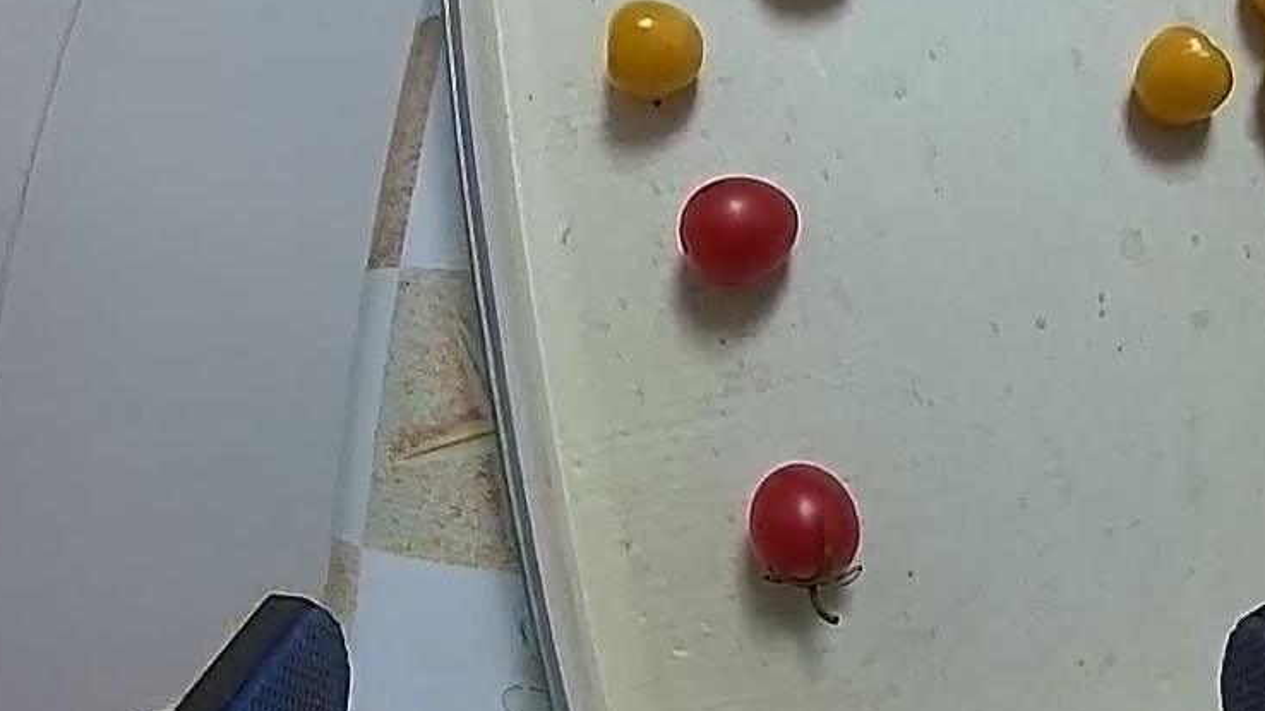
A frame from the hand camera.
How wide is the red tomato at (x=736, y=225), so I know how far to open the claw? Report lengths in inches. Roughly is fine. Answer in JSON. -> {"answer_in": 1}
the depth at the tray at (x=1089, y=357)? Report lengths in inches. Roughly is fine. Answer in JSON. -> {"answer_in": 9}
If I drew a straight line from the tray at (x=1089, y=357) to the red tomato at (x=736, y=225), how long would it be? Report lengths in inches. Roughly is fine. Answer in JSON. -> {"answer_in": 3}
